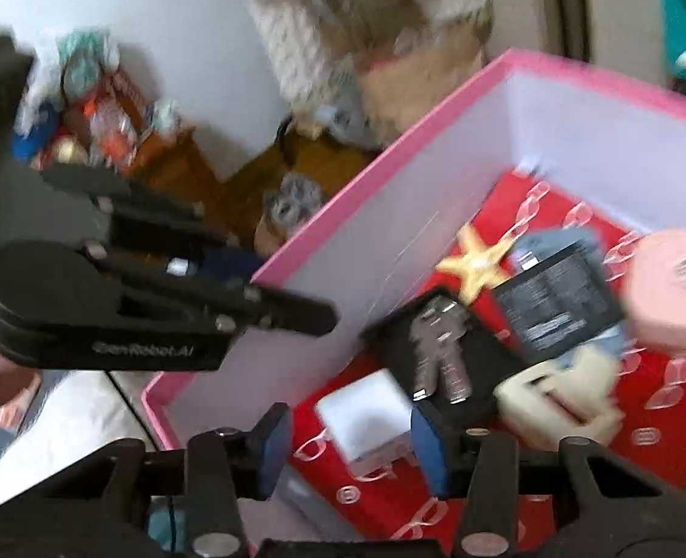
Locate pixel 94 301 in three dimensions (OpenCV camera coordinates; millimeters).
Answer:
(-76, 6, 124)

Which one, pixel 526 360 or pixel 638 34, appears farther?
pixel 638 34

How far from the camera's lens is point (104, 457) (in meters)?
0.076

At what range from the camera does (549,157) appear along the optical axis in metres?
0.292

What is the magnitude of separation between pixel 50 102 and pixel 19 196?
110.6 cm

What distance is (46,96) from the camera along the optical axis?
906 millimetres

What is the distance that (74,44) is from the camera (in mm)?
929

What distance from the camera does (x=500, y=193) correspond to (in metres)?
0.304

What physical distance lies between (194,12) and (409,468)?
1438 millimetres

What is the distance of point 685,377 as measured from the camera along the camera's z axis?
0.603 ft

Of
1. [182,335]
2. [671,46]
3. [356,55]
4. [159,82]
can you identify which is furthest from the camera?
[159,82]

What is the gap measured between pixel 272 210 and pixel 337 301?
120.1 cm

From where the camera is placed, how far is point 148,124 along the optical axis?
1056 mm

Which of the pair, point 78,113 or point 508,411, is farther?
point 78,113

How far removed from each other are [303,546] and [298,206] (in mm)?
1368

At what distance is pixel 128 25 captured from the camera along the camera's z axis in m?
1.085

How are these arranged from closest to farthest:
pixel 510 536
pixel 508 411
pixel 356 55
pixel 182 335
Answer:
pixel 510 536 → pixel 182 335 → pixel 508 411 → pixel 356 55

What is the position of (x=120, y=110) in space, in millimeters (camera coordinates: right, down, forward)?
(-565, -439, 1005)

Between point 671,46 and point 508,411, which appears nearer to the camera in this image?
point 508,411

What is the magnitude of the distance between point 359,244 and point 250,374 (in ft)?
0.290

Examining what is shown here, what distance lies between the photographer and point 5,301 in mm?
102

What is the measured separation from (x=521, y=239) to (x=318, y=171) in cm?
137.1

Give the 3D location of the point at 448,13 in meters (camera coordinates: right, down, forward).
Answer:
(0.261, -0.680, 0.993)
